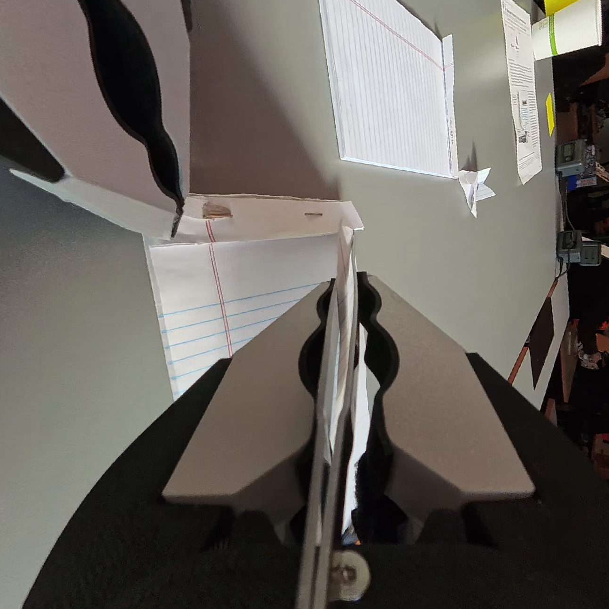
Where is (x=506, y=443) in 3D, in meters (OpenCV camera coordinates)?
(0.039, 0.027, 0.067)

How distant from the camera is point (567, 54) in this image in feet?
8.200

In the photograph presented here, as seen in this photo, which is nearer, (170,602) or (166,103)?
(170,602)

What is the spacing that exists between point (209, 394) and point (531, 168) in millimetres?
791

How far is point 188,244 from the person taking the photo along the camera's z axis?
0.167 meters

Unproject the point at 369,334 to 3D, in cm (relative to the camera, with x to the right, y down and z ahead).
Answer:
(1.9, 0.8, 10.3)

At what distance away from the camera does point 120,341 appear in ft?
0.491

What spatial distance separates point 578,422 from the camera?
438.9 cm

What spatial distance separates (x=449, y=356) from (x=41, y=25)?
0.104 meters

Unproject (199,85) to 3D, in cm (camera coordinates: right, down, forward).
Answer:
(-4.3, -9.6, 17.5)

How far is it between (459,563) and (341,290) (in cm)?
8.9

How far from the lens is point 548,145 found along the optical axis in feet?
2.631

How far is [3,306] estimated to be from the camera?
0.127 meters

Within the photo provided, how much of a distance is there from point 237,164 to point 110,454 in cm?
13.3

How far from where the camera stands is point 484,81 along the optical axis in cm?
46.8

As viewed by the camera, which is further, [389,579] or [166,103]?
[166,103]

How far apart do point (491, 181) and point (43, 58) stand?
0.520 meters

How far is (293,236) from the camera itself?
21.1 cm

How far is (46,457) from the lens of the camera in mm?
133
